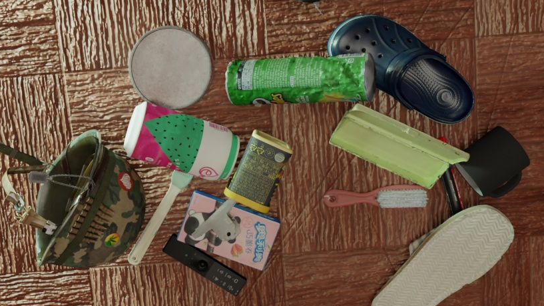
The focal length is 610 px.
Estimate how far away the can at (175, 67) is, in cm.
96.9
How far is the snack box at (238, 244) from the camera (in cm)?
101.6
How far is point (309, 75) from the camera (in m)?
0.88
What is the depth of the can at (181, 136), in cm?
95.2
